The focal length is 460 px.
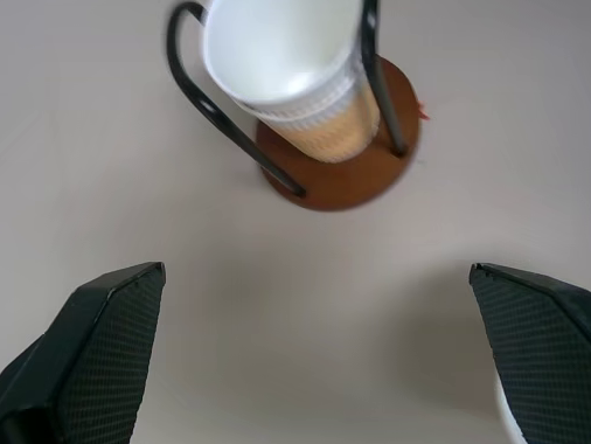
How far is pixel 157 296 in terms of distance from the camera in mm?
99

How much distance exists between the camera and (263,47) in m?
0.236

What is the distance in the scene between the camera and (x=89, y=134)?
1.223 feet

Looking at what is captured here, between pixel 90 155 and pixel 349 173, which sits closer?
pixel 349 173

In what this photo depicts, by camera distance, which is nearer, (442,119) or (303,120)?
(303,120)

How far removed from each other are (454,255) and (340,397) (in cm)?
10.8

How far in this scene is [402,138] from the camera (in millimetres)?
258

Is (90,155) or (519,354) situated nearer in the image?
(519,354)

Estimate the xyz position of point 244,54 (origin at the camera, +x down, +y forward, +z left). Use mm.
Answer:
(-82, 229, 25)

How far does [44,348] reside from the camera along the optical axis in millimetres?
63

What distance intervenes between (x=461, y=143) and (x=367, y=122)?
0.213 feet

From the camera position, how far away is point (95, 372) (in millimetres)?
66

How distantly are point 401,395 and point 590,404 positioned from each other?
0.691 feet

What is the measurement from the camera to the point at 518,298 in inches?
3.47

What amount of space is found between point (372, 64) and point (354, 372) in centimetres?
17.6

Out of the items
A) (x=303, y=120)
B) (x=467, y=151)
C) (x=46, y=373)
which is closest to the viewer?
(x=46, y=373)

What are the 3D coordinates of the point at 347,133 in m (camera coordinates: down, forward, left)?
(-0.046, 0.246, -0.027)

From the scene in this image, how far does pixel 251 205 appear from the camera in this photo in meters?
0.314

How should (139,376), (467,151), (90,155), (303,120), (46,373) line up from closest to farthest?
(46,373), (139,376), (303,120), (467,151), (90,155)

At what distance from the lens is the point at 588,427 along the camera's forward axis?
68 millimetres

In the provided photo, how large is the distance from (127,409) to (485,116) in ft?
0.861

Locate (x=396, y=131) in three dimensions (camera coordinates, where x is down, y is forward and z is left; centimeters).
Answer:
(-4.7, 24.5, -5.2)

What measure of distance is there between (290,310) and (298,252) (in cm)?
3.7
